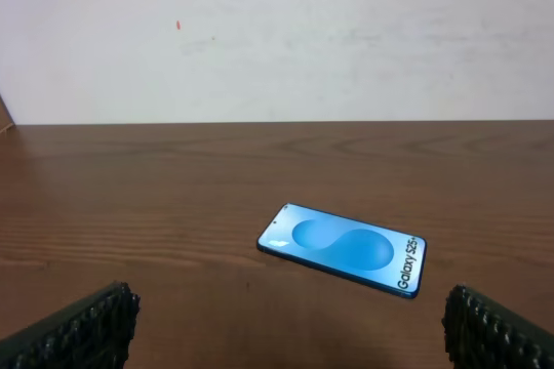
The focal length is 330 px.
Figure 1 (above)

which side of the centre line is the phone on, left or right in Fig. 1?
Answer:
right
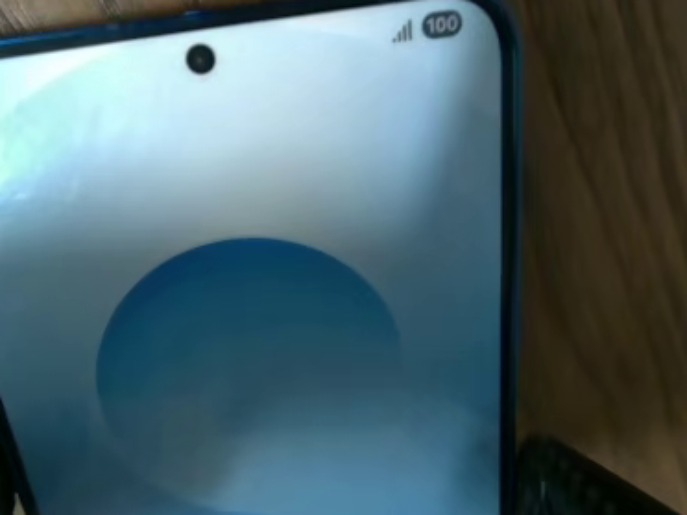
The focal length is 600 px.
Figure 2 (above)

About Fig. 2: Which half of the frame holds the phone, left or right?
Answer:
left
